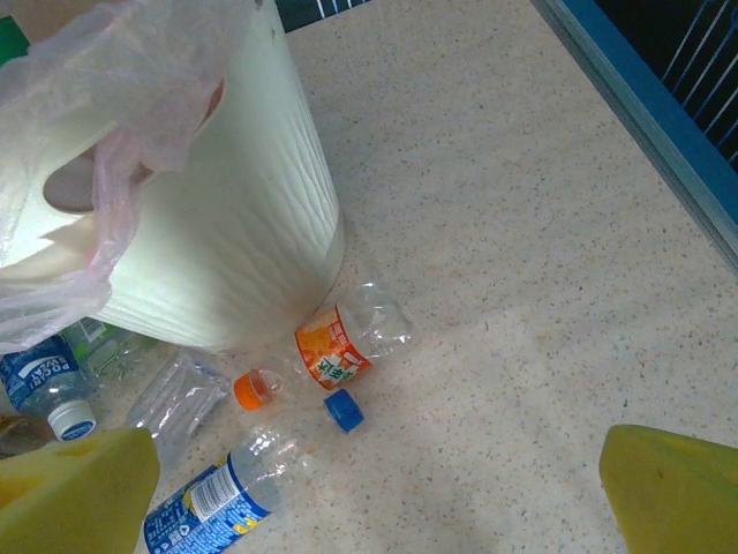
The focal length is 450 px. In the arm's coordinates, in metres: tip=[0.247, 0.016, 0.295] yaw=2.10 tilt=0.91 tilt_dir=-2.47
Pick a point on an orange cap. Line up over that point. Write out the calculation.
Orange cap: pixel (250, 389)
Where the gripper would land: (442, 479)
Gap right in the picture ≈ -0.150 m
Gap up in the picture ≈ 0.068 m
Picture right, in the arm's axes = (cos(yaw), sin(yaw)) = (cos(2.10), sin(2.10)) = (-0.505, 0.863)
Picture up, in the arm's axes = (-sin(yaw), cos(yaw)) = (-0.863, -0.505)
Move = gap right × picture right + gap up × picture up = -0.150 × (-0.505, 0.863) + 0.068 × (-0.863, -0.505) = (0.017, -0.164) m
Target = tip + move = (0.247, 0.016) + (0.017, -0.164) = (0.264, -0.148) m
Length of the move = √(0.017² + (-0.164)²) = 0.165 m
Lined up before moving (within 0.02 m)? 0.165 ≥ 0.02, so no
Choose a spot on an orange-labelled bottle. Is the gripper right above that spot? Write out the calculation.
Orange-labelled bottle: pixel (346, 341)
Where the gripper would land: (442, 479)
Gap right in the picture ≈ -0.063 m
Gap up in the picture ≈ 0.096 m
Picture right, in the arm's axes = (cos(yaw), sin(yaw)) = (cos(2.10), sin(2.10)) = (-0.505, 0.863)
Picture up, in the arm's axes = (-sin(yaw), cos(yaw)) = (-0.863, -0.505)
Move = gap right × picture right + gap up × picture up = -0.063 × (-0.505, 0.863) + 0.096 × (-0.863, -0.505) = (-0.051, -0.103) m
Target = tip + move = (0.247, 0.016) + (-0.051, -0.103) = (0.196, -0.087) m
Length of the move = √((-0.051)² + (-0.103)²) = 0.115 m
Lined up (within 0.02 m)? 0.115 ≥ 0.02, so no
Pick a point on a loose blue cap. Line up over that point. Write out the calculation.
Loose blue cap: pixel (343, 410)
Where the gripper would land: (442, 479)
Gap right in the picture ≈ -0.069 m
Gap up in the picture ≈ 0.047 m
Picture right, in the arm's axes = (cos(yaw), sin(yaw)) = (cos(2.10), sin(2.10)) = (-0.505, 0.863)
Picture up, in the arm's axes = (-sin(yaw), cos(yaw)) = (-0.863, -0.505)
Move = gap right × picture right + gap up × picture up = -0.069 × (-0.505, 0.863) + 0.047 × (-0.863, -0.505) = (-0.006, -0.083) m
Target = tip + move = (0.247, 0.016) + (-0.006, -0.083) = (0.241, -0.067) m
Length of the move = √((-0.006)² + (-0.083)²) = 0.083 m
Lined up before moving (within 0.02 m)? 0.083 ≥ 0.02, so no
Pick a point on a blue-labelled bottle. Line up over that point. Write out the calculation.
Blue-labelled bottle: pixel (213, 496)
Where the gripper would land: (442, 479)
Gap right in the picture ≈ -0.158 m
Gap up in the picture ≈ -0.012 m
Picture right, in the arm's axes = (cos(yaw), sin(yaw)) = (cos(2.10), sin(2.10)) = (-0.505, 0.863)
Picture up, in the arm's axes = (-sin(yaw), cos(yaw)) = (-0.863, -0.505)
Move = gap right × picture right + gap up × picture up = -0.158 × (-0.505, 0.863) + (-0.012) × (-0.863, -0.505) = (0.090, -0.130) m
Target = tip + move = (0.247, 0.016) + (0.090, -0.130) = (0.337, -0.114) m
Length of the move = √(0.090² + (-0.130)²) = 0.158 m
Lined up before moving (within 0.02 m)? 0.158 ≥ 0.02, so no
